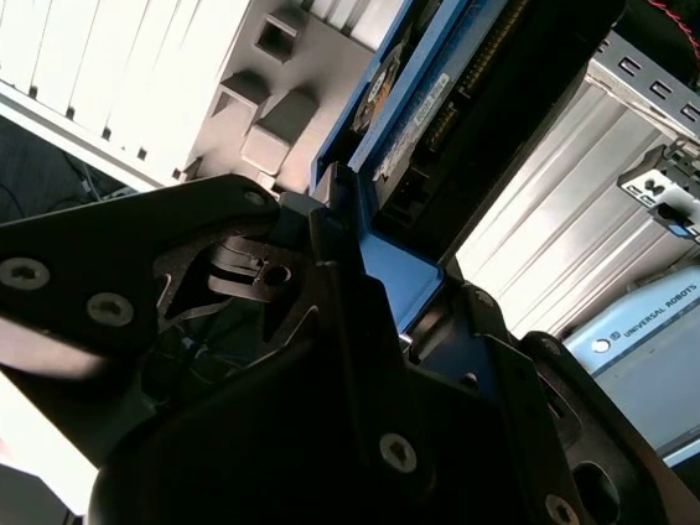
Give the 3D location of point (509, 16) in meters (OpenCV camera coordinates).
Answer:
(0.039, -0.060, 0.118)

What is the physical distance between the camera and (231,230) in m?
0.100

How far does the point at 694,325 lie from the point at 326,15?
466 mm

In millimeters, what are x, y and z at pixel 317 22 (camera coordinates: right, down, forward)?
(-27, -204, 408)

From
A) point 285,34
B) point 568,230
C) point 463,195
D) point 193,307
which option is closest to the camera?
point 193,307

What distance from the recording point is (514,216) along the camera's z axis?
1.609 feet

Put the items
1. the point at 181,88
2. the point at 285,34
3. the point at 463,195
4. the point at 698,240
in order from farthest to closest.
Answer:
the point at 181,88 > the point at 285,34 > the point at 698,240 > the point at 463,195

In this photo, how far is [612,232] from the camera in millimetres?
490

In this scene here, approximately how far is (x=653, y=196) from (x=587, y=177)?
0.441ft

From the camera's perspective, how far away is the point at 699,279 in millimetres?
467

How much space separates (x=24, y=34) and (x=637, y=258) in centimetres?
63.6

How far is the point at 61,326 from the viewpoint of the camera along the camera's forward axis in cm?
6.3

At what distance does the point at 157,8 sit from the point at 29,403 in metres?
0.448

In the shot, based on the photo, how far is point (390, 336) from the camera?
87 mm

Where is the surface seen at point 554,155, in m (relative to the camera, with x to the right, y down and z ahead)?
(0.190, -0.100, 0.455)

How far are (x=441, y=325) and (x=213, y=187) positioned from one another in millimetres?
70

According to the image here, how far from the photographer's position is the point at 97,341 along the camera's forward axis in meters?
0.064

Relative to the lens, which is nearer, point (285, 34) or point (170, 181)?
point (285, 34)

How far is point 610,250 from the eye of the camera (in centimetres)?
50.1

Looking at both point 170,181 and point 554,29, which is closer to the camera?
point 554,29

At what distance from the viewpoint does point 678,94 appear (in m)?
0.257

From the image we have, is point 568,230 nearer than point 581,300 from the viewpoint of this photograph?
Yes

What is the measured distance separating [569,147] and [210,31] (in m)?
0.342
